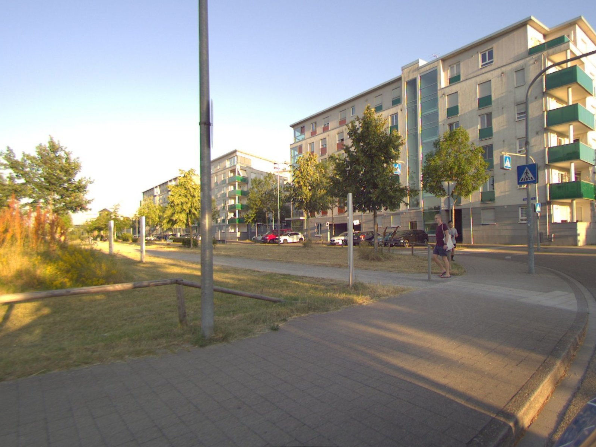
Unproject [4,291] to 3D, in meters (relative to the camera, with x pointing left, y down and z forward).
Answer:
(6.02, 1.33, 7.67)

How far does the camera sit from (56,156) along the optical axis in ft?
72.6

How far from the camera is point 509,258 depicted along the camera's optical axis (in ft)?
53.4

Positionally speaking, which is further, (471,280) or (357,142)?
(357,142)

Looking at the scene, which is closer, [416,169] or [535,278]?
[535,278]

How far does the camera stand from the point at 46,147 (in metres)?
21.3

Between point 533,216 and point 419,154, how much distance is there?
12944 mm

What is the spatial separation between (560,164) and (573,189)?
324cm

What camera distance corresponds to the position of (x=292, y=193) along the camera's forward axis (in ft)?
85.2

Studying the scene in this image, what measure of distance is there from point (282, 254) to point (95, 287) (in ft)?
40.2

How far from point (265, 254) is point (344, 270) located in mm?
9647

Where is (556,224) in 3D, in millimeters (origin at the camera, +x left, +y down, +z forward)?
(-20354, 79, 28830)

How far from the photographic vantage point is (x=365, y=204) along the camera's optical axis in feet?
53.4

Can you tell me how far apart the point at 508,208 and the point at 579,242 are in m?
5.77

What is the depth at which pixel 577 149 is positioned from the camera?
89.3 ft

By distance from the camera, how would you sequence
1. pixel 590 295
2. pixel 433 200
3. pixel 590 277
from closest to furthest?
pixel 590 295
pixel 590 277
pixel 433 200

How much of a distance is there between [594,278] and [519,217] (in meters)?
24.0

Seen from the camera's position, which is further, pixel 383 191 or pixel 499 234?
pixel 499 234

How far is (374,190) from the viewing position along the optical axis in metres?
14.8

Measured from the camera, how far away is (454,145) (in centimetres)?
2960

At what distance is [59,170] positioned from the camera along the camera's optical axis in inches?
849

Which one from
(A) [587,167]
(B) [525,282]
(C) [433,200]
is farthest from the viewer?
(C) [433,200]

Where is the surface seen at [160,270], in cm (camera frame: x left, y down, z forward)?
(494, 162, 1335)
